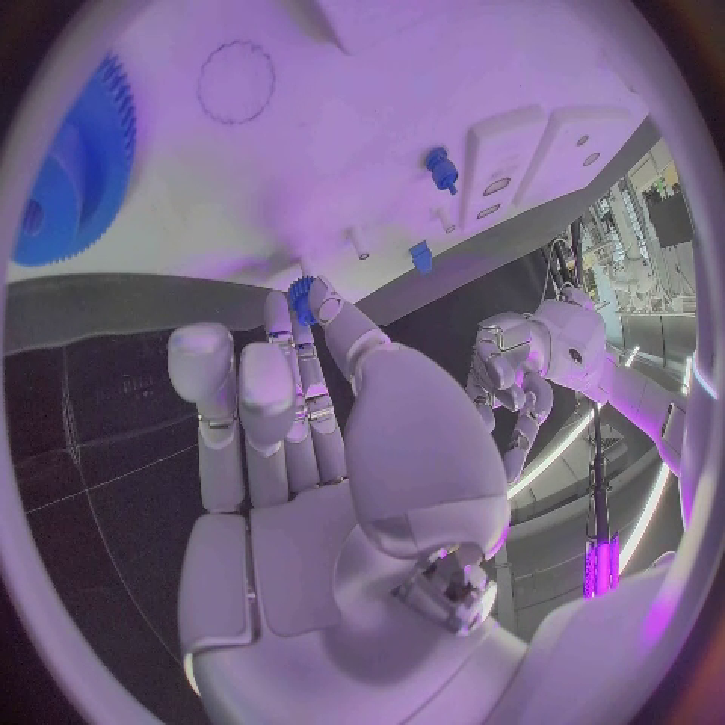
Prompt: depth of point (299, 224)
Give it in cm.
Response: Around 10.6 cm

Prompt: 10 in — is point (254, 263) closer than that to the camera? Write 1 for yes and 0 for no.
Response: 1

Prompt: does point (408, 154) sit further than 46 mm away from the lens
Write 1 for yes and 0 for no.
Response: 1

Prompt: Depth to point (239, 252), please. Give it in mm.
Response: Around 102 mm

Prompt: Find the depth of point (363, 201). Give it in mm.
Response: Around 110 mm

